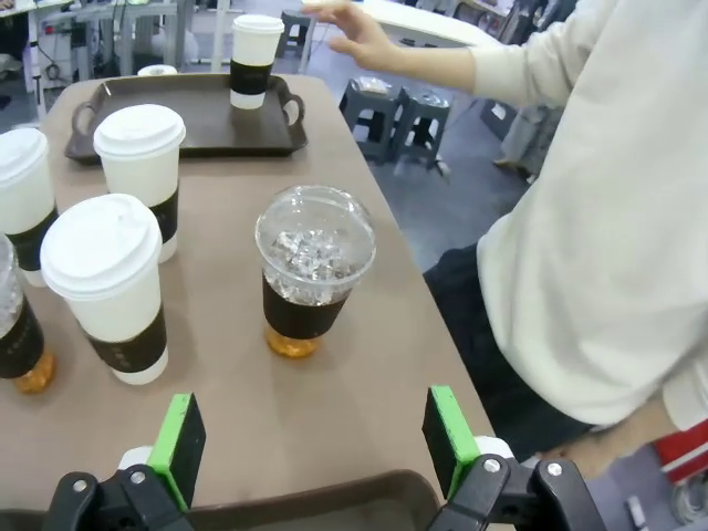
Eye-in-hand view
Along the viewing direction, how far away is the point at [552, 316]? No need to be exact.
44 cm

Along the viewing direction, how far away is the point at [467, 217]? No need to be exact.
213 cm

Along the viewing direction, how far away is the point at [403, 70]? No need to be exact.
52 cm

